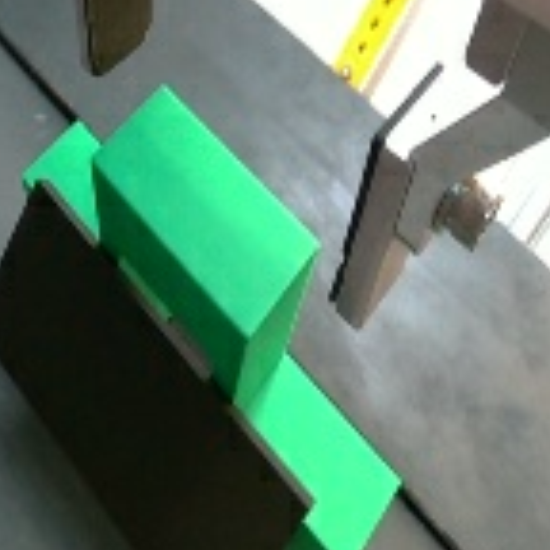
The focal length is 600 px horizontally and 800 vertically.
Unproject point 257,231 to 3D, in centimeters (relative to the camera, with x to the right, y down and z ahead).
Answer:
(-0.5, -0.9, 16.4)

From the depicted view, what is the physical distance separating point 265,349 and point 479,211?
0.09 metres

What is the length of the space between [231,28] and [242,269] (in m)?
0.40

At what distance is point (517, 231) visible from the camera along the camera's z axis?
546 millimetres

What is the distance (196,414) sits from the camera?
0.586ft

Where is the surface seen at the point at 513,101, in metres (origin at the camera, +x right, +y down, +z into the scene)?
(0.035, -0.019, 0.094)

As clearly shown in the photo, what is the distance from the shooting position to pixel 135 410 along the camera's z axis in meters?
0.18

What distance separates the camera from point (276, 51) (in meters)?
0.52

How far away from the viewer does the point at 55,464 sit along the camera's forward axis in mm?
186

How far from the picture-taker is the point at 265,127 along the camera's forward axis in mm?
486

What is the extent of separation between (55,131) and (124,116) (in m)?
0.06

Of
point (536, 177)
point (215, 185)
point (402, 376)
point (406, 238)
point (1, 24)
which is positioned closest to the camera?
point (406, 238)

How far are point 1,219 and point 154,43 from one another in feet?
0.86

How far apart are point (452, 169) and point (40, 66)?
1.452 feet

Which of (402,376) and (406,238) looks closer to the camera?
(406,238)

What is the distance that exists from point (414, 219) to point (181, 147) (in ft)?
0.27

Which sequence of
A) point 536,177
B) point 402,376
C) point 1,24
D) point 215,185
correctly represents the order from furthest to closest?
point 536,177, point 1,24, point 402,376, point 215,185

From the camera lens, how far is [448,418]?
0.42 metres

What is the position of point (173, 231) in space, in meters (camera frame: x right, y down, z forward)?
(-0.027, -0.009, 0.160)

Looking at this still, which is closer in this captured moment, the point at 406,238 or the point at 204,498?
the point at 406,238

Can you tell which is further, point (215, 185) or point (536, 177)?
point (536, 177)

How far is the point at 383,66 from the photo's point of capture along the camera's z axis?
616 mm

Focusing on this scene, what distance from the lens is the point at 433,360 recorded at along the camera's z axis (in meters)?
0.43
